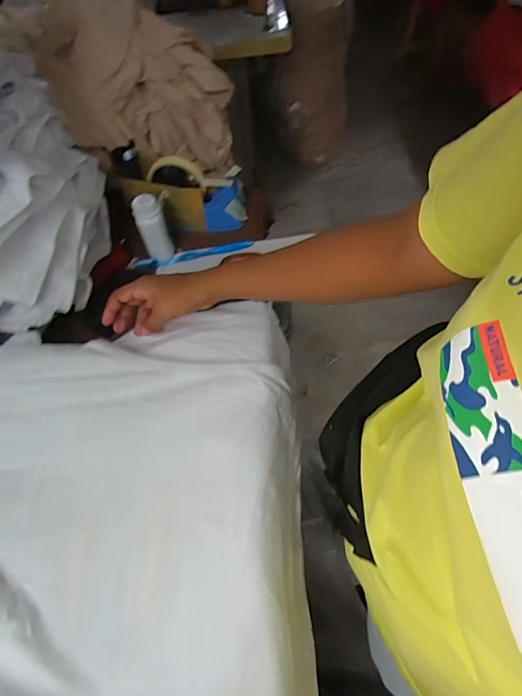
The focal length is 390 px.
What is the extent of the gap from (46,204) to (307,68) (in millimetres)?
1407

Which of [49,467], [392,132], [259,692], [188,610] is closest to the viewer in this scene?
[259,692]

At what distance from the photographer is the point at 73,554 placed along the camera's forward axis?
41.3 cm

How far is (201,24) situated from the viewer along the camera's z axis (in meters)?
1.130

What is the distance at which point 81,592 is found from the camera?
0.396 m

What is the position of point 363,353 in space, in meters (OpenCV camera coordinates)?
(0.373, 0.019, 1.436)

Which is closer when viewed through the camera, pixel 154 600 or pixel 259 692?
pixel 259 692

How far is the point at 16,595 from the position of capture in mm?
385

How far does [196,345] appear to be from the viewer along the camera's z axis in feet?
1.696

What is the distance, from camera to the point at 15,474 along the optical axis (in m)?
0.425

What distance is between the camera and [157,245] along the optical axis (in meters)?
0.588

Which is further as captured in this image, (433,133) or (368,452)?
(433,133)

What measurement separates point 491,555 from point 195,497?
33.2 centimetres

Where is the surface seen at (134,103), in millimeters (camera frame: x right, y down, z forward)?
(-211, -406, 654)

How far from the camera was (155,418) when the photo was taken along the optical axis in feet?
1.531

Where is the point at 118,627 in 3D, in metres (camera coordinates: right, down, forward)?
(-0.138, 0.270, 0.381)

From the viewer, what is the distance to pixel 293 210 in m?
1.727

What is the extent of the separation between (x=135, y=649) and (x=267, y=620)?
12.7cm

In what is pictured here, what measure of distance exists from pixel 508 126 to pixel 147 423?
0.429 meters

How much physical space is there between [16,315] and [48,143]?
21.0cm

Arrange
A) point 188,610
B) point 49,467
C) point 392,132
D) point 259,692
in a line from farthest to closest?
point 392,132 → point 49,467 → point 188,610 → point 259,692

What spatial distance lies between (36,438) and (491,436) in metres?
0.440

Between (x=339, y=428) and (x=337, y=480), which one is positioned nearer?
(x=337, y=480)
